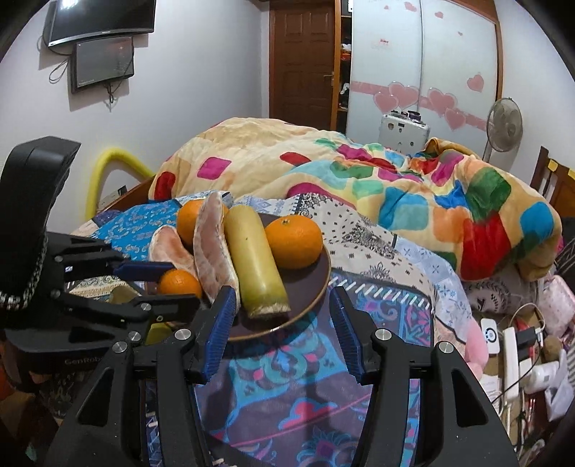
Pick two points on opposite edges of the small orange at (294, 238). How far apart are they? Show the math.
Actual size ≈ 5.4 cm
Edges: (288, 215), (303, 267)
Size in the image = sqrt((303 - 288)^2 + (267 - 215)^2) = 54 px
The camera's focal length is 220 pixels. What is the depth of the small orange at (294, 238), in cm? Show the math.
Depth = focal length * actual size / size in the image = 220 * 5.4 / 54 = 22.0 cm
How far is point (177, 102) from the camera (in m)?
1.284
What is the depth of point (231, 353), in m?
0.158
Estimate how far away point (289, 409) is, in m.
0.123
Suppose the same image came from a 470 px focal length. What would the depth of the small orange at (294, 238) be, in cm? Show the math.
Depth = focal length * actual size / size in the image = 470 * 5.4 / 54 = 47.0 cm
